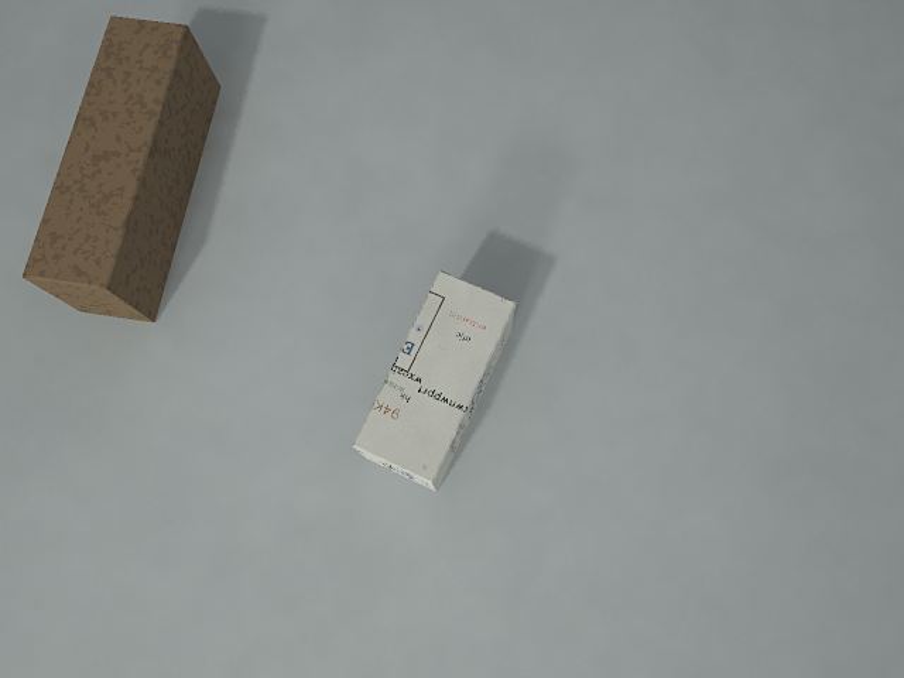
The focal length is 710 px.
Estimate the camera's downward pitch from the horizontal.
74 degrees
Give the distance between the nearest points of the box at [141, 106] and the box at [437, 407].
11.4 cm
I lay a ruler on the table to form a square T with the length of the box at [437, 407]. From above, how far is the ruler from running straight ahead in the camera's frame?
65 degrees
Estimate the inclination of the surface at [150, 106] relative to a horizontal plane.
0 degrees
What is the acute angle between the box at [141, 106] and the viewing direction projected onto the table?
13 degrees
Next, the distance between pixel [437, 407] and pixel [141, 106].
17.8 cm
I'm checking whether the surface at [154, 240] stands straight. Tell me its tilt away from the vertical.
0 degrees
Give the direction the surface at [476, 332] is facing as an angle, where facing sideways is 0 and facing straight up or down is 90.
90 degrees
